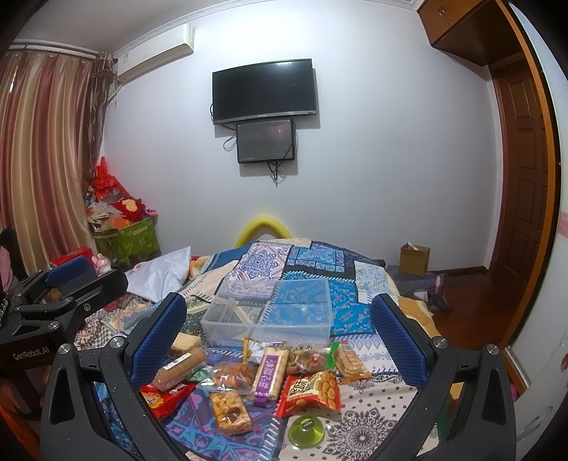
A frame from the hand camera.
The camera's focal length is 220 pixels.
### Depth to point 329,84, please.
Estimated at 1.24 m.

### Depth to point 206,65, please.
Estimated at 1.29 m.

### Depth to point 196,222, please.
Estimated at 1.70 m.

